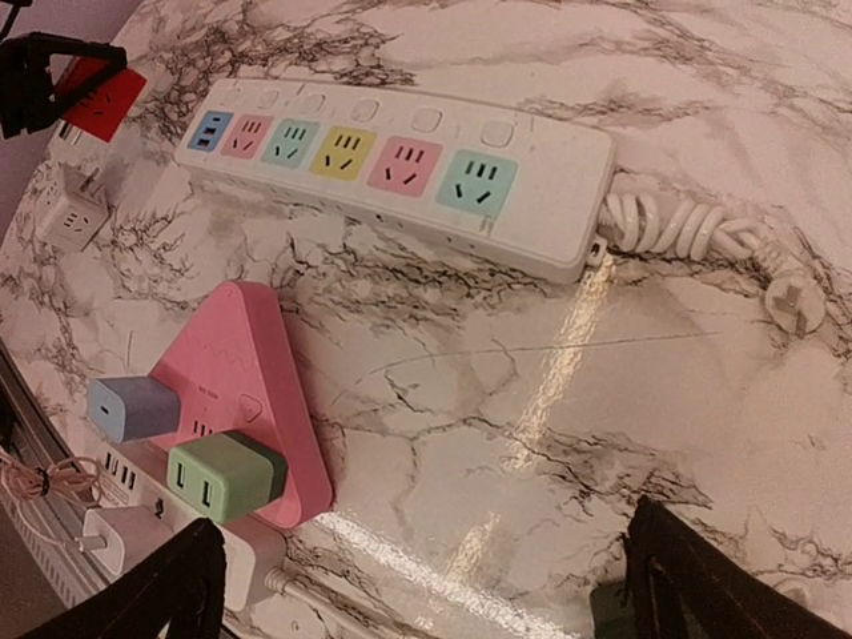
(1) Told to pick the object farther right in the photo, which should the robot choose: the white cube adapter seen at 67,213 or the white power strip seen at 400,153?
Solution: The white power strip.
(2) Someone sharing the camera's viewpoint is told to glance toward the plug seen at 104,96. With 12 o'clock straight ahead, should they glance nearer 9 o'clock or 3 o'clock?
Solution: 9 o'clock.
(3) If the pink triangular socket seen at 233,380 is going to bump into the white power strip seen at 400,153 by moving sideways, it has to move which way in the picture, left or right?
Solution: Right.
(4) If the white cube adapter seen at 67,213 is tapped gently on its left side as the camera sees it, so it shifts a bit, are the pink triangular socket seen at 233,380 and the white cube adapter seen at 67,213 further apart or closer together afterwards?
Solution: Closer together.
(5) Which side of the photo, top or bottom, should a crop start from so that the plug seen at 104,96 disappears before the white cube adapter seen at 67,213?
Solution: Top.
